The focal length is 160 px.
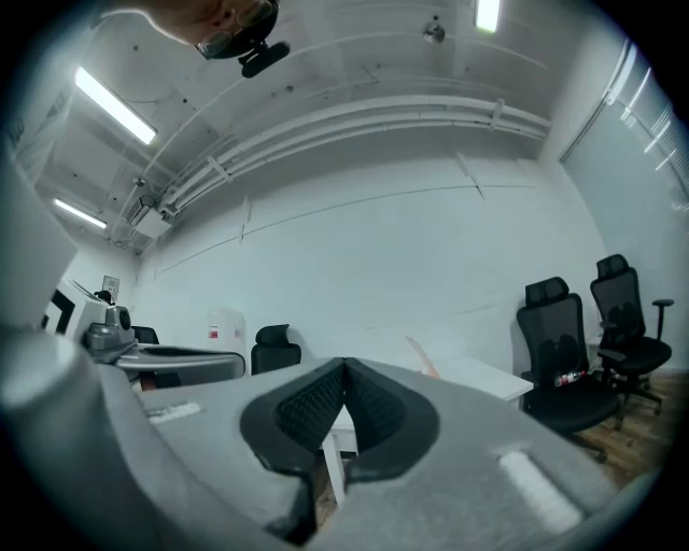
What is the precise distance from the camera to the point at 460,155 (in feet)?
4.462

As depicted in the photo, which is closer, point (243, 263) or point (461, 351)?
point (461, 351)

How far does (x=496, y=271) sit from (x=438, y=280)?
514mm

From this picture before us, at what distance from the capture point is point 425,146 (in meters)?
1.494

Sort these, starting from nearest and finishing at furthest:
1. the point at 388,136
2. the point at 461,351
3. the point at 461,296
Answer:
the point at 461,351 → the point at 461,296 → the point at 388,136

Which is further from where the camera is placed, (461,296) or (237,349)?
(237,349)

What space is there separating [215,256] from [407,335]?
2207mm

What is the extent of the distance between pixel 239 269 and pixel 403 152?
221.1 cm

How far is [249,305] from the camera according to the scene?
1.379 meters

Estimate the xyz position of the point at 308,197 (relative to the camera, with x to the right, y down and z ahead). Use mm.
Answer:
(-387, -812, 1585)

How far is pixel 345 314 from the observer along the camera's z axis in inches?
46.23

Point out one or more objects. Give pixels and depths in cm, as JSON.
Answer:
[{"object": "box", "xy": [422, 356], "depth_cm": 95.6}]

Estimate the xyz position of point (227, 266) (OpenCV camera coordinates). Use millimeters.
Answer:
(-1310, -94, 1576)

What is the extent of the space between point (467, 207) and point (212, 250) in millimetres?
2858

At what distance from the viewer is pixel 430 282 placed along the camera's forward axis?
1104 millimetres

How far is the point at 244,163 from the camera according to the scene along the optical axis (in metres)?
1.367

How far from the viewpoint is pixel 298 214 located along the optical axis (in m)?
1.542

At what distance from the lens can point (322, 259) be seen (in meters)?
1.337
